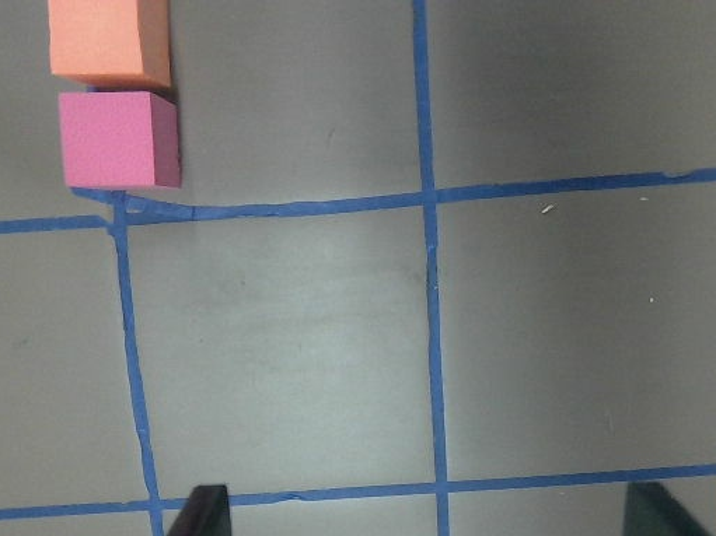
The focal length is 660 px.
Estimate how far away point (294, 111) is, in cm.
47.8
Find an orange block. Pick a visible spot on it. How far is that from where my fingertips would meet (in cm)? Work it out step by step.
Where the fingertips would meet: pixel (427, 492), depth ≈ 15.9 cm
Orange block: pixel (108, 42), depth ≈ 41.4 cm
Ahead = object depth - fingertip depth = 41.4 - 15.9 = 25.5 cm
Right of the fingertips ≈ -18.3 cm
Down from the fingertips ≈ -22.3 cm
Distance = sqrt(ahead^2 + right^2 + down^2) = sqrt(25.5^2 + (-18.3)^2 + (-22.3)^2) = 38.5 cm
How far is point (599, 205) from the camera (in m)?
0.493
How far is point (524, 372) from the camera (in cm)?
52.3
